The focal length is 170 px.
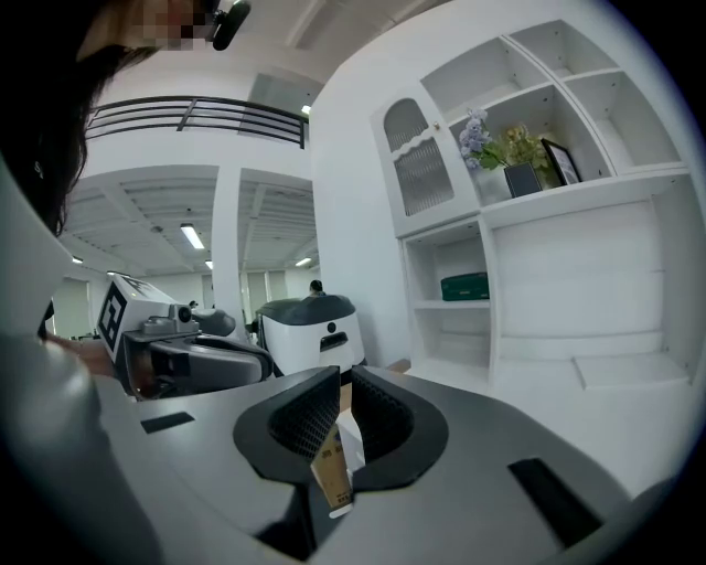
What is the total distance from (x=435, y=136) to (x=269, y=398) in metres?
0.73

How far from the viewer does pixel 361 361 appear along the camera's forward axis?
0.93 meters

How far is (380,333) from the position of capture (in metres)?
1.07

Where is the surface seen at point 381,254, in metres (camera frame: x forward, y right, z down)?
(1.027, 0.183, -0.177)

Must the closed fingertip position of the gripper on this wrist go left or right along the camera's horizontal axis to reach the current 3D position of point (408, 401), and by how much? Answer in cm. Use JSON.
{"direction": "right", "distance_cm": 3.2}

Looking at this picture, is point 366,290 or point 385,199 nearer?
point 385,199

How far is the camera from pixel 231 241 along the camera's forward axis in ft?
3.98

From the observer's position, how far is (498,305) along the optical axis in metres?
0.38

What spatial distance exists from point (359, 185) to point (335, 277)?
0.78 m

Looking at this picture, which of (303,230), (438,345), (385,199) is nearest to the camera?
(438,345)

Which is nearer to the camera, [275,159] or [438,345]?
[438,345]

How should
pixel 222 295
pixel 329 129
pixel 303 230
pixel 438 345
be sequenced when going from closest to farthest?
1. pixel 438 345
2. pixel 222 295
3. pixel 329 129
4. pixel 303 230

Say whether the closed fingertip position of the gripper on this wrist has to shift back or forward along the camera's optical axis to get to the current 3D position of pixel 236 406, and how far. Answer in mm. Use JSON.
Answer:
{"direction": "back", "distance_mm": 57}

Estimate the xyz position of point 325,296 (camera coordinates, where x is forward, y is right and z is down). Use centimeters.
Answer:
(88.7, -13.9, 7.4)

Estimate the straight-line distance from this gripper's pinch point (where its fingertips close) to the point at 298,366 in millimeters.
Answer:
745

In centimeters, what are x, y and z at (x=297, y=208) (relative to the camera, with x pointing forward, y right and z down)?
(266.5, -94.1, -128.8)

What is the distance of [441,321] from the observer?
726 millimetres

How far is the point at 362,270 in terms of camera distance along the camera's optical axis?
1.18 meters

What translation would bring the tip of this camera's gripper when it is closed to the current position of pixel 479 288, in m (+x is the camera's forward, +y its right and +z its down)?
(0.336, 0.400, -0.035)

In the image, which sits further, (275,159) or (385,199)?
(275,159)

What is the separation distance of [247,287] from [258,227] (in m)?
2.37

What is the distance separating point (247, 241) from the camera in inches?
135.04

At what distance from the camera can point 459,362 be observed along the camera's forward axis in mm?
544

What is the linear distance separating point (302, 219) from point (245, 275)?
9.665ft

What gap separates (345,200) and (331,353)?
113.9 centimetres

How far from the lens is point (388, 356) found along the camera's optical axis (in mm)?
1009

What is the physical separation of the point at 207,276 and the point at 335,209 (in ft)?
16.47
